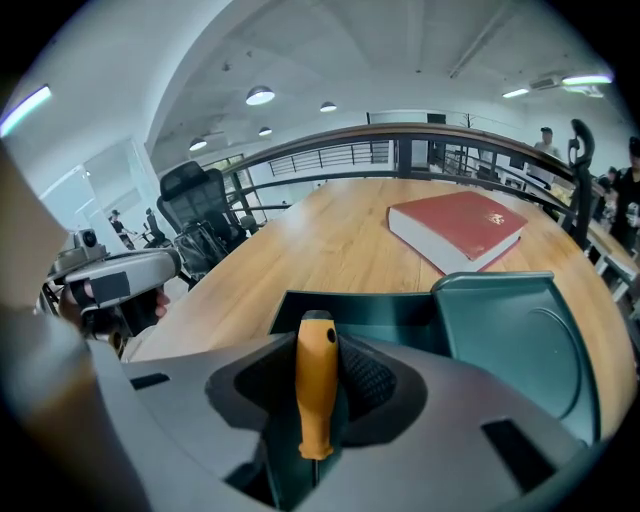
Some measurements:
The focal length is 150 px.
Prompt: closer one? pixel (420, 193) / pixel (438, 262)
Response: pixel (438, 262)

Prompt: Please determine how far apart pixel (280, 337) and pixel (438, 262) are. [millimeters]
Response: approx. 213 millimeters

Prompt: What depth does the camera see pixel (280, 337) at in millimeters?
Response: approx. 95 millimeters

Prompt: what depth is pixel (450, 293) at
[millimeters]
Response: approx. 86 millimeters

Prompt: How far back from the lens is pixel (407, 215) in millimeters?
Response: approx. 215 millimeters

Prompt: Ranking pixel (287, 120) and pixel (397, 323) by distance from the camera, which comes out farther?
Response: pixel (287, 120)

